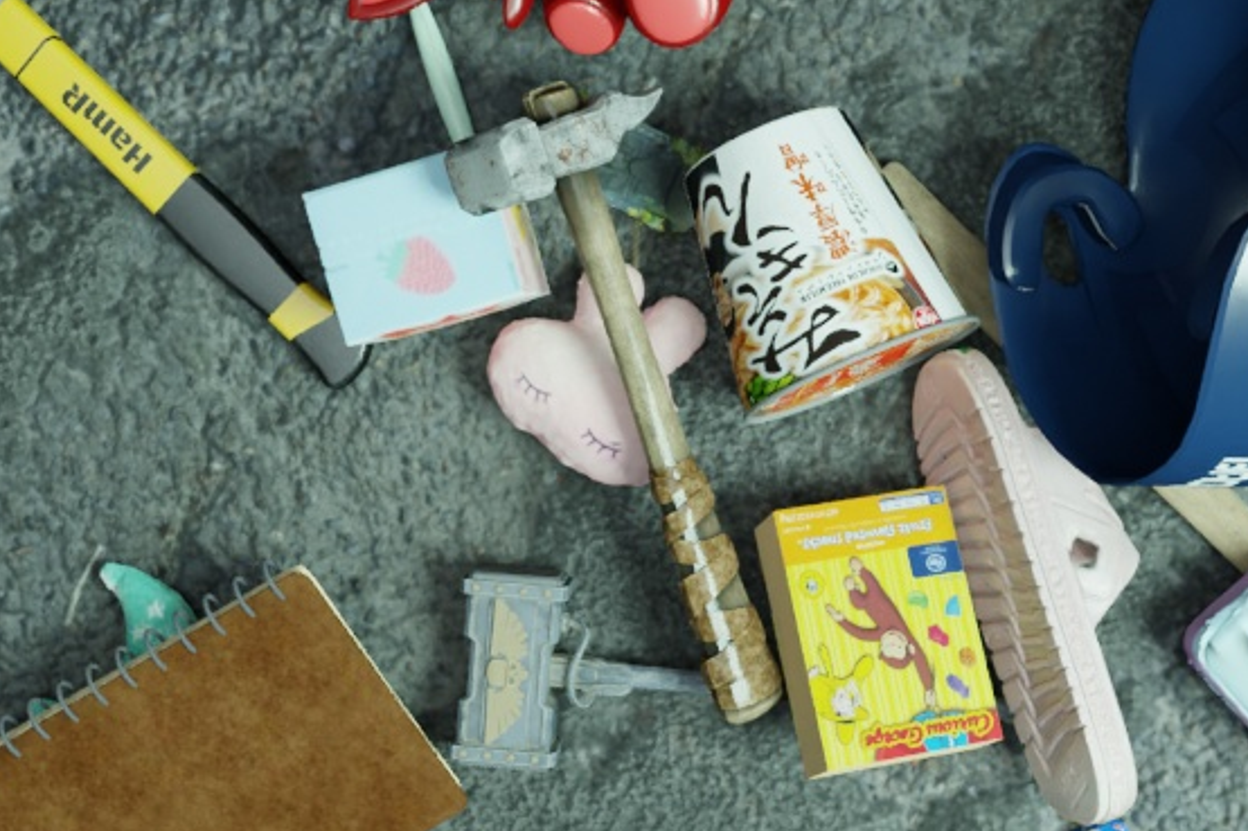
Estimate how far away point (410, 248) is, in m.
0.983
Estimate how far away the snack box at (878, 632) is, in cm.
100.9
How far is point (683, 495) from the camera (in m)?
0.967
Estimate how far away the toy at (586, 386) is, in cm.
104.3
